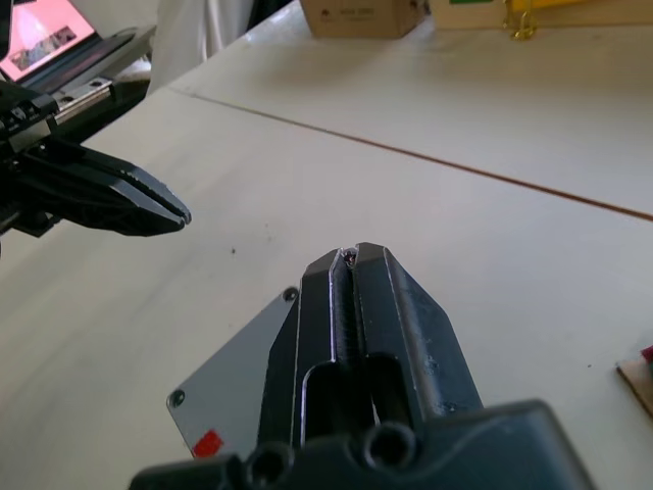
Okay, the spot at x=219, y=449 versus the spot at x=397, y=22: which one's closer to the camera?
the spot at x=219, y=449
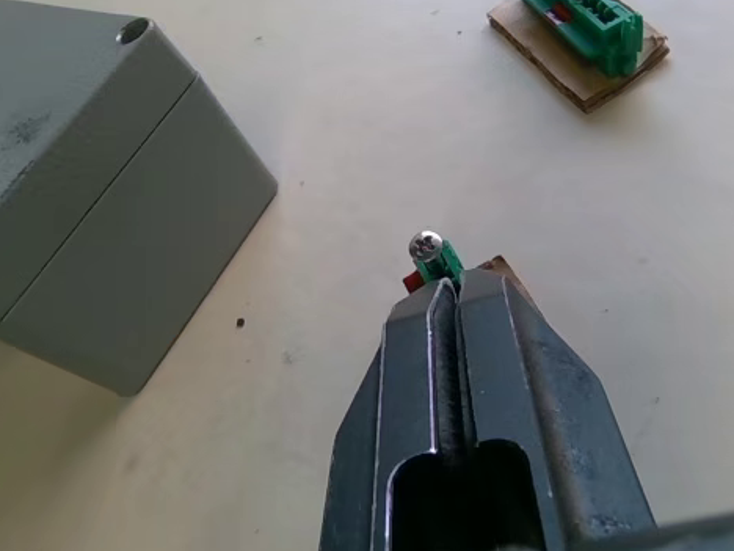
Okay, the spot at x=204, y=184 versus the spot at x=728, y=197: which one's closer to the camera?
the spot at x=728, y=197
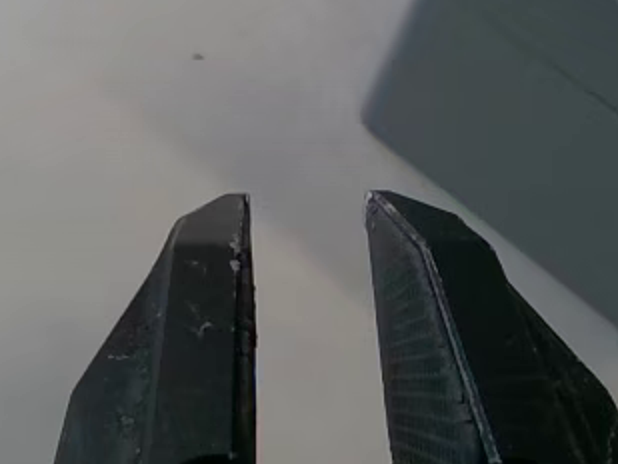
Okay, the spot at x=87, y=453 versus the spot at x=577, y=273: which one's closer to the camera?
the spot at x=87, y=453
